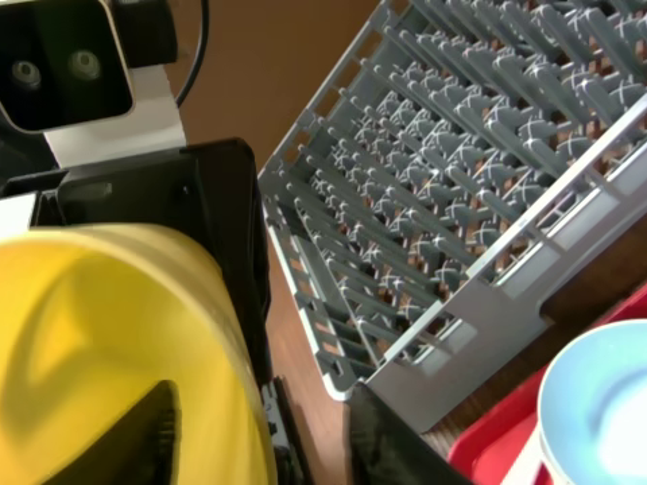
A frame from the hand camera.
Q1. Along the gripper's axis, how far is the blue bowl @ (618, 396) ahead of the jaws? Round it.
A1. 16cm.

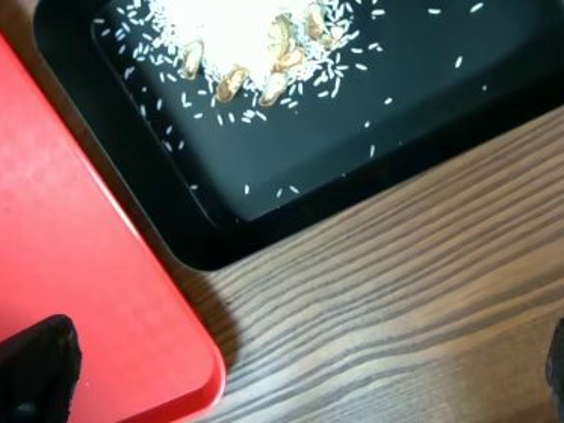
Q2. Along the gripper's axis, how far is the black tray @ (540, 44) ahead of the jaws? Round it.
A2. 19cm.

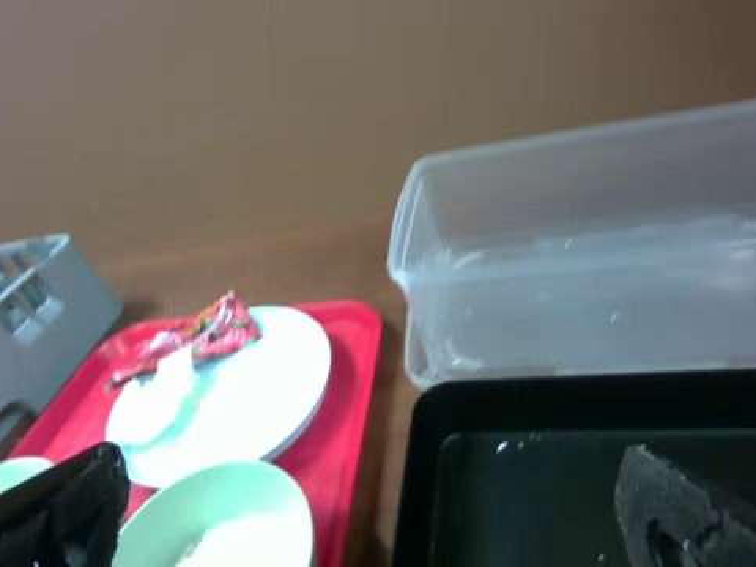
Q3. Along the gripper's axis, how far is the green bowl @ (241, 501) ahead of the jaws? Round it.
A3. 15cm.

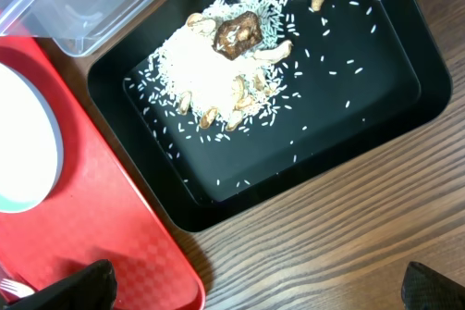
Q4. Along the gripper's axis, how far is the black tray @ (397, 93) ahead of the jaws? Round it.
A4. 19cm.

